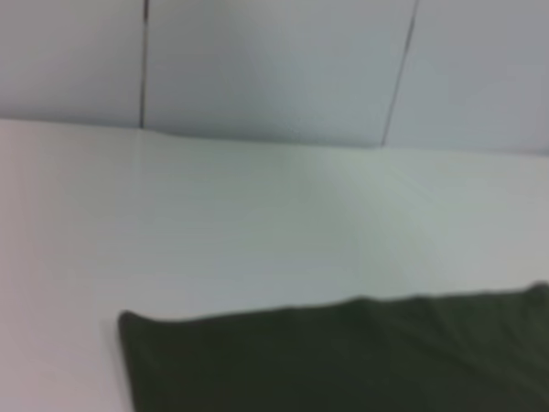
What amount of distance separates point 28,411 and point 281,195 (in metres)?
0.389

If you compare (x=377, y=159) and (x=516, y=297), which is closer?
(x=516, y=297)

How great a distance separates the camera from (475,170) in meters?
0.857

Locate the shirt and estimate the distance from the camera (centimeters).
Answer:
[364, 363], 40.0 centimeters

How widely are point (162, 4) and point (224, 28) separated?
0.293 ft

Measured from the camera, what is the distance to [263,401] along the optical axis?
0.351m

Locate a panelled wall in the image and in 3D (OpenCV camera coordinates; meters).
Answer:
[273,60], at (-0.002, -0.213, 0.820)

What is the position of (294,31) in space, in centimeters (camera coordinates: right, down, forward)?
(2.8, -25.2, 81.1)

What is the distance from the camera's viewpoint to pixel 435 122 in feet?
3.110

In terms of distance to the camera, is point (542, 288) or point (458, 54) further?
point (458, 54)

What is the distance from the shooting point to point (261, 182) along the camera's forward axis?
0.682 m

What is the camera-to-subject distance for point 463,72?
923 millimetres

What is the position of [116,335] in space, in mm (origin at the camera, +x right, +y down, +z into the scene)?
(-109, 90, 385)

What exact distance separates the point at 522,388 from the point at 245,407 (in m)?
0.203

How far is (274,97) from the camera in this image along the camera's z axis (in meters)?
0.845

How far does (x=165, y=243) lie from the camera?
0.508 meters

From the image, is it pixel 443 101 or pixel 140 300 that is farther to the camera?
pixel 443 101

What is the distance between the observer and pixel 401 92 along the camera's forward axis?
0.906 meters

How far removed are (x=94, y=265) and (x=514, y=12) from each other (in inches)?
30.69
